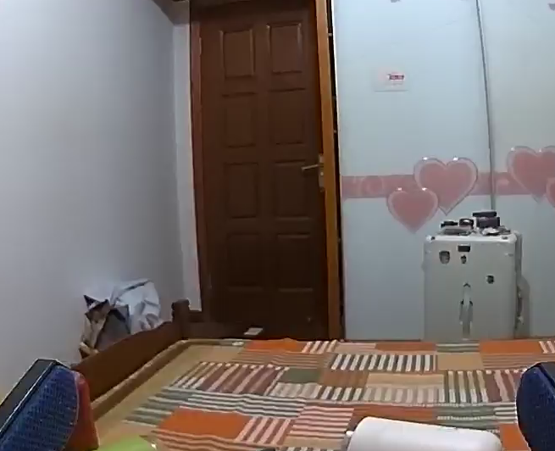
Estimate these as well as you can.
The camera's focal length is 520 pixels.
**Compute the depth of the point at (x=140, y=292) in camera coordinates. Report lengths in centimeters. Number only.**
219.4

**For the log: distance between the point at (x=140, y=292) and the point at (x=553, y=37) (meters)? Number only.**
2.155

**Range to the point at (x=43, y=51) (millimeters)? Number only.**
1851

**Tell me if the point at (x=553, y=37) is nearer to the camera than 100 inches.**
yes

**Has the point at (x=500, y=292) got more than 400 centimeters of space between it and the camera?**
no

